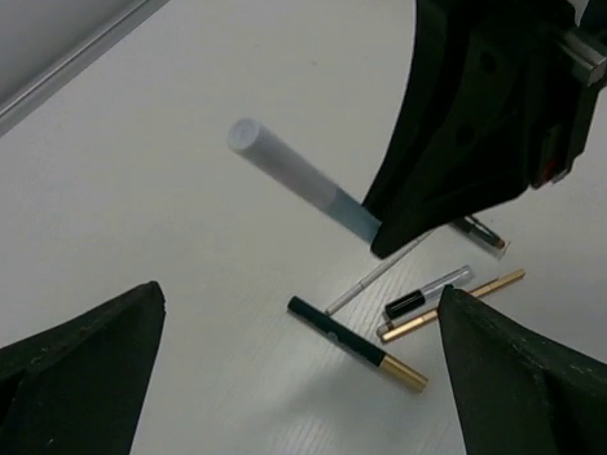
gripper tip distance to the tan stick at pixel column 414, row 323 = 0.308 meters.
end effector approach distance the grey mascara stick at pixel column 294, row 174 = 0.057 meters.
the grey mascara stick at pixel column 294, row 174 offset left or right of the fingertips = Left by 0.004 meters.
